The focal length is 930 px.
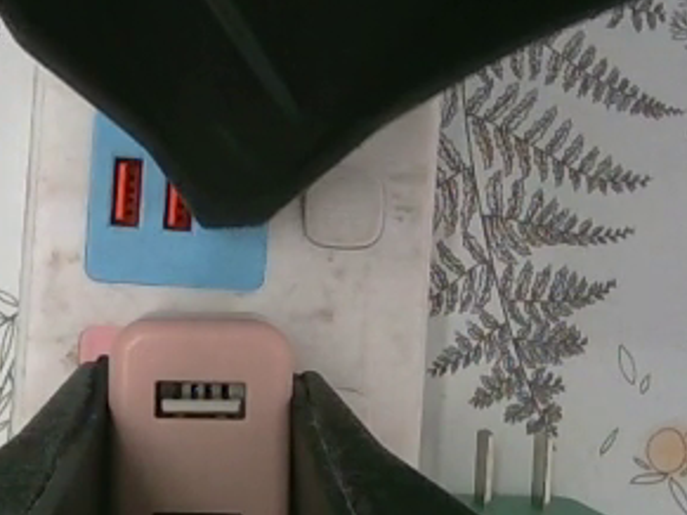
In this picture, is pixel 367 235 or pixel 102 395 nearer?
pixel 102 395

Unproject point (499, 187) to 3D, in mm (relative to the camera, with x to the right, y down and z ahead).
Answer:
(35, -16, 218)

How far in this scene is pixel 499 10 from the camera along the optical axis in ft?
0.353

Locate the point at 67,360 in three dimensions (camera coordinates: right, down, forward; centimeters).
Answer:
(-5.1, 1.9, 16.6)

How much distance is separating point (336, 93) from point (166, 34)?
24 mm

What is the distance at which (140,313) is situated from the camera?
16.9 cm

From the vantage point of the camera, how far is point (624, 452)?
0.729 feet

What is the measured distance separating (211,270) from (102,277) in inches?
0.79

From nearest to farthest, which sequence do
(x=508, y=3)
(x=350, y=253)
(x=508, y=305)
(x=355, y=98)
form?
(x=508, y=3) → (x=355, y=98) → (x=350, y=253) → (x=508, y=305)

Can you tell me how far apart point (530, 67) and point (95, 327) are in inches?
4.62

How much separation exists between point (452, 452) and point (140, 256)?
3.44 inches

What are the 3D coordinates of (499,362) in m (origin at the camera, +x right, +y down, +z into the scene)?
(0.034, 0.024, 0.216)

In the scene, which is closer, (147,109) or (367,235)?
(147,109)

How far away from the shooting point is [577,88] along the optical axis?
0.223 meters

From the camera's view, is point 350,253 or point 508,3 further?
point 350,253

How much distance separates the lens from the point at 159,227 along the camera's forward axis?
0.560ft

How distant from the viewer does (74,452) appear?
0.103 metres

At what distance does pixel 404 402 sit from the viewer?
0.180 metres

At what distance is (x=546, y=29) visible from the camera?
105mm

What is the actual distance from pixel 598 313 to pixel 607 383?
0.016m

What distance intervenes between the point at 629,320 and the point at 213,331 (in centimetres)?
12.8

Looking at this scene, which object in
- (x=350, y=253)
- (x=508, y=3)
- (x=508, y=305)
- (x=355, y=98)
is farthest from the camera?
(x=508, y=305)

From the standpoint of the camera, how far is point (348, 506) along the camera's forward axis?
0.296 ft
